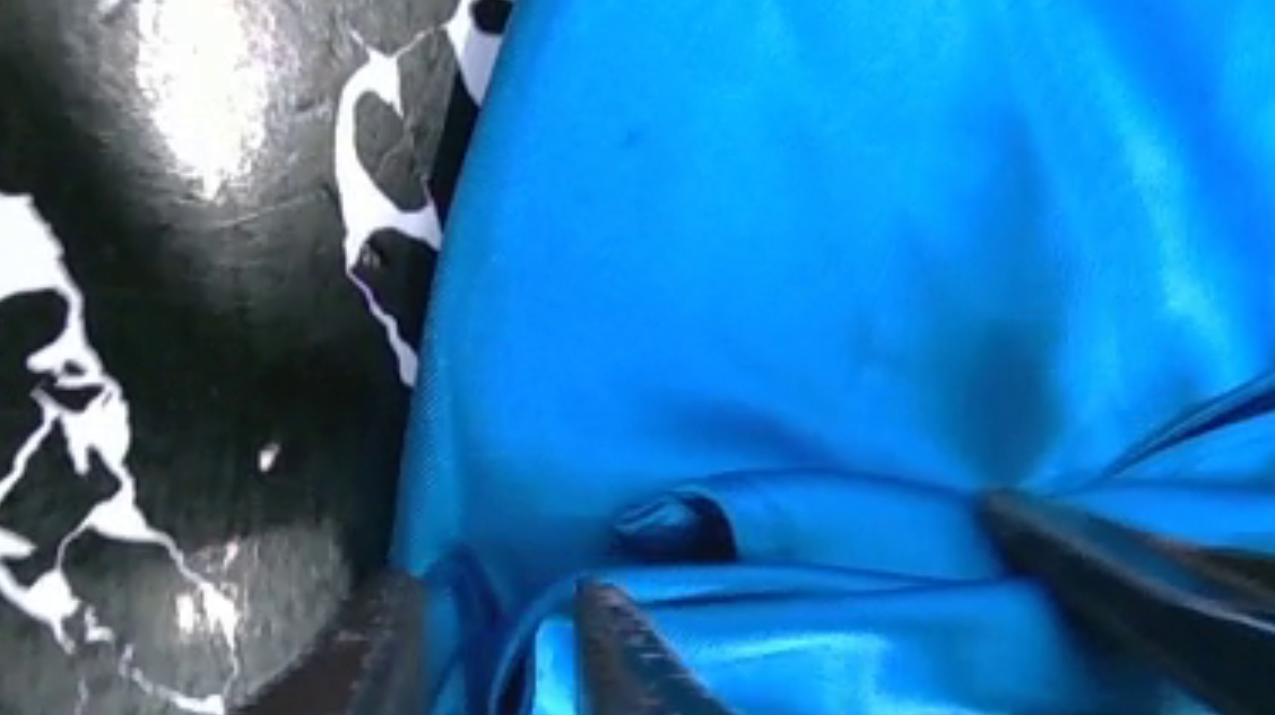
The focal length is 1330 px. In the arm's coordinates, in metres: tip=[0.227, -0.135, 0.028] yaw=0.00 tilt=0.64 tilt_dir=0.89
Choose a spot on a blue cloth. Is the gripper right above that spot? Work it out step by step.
Blue cloth: pixel (1049, 76)
Where the gripper would land: (456, 552)
Offset right in the picture ≈ 0.085 m
Offset up in the picture ≈ 0.054 m
Picture right, in the arm's axes = (cos(yaw), sin(yaw)) = (cos(0.00), sin(0.00)) = (1.000, 0.000)
Picture up, in the arm's axes = (-sin(yaw), cos(yaw)) = (0.000, 1.000)
Move = offset right · picture right + offset up · picture up = 0.085 · (1.000, 0.000) + 0.054 · (0.000, 1.000) = (0.085, 0.054) m
Target = tip + move = (0.227, -0.135) + (0.085, 0.054) = (0.312, -0.081) m
Distance to move = √(0.085² + 0.054²) = 0.101 m
Lined up (within 0.02 m)? 0.101 ≥ 0.02, so no
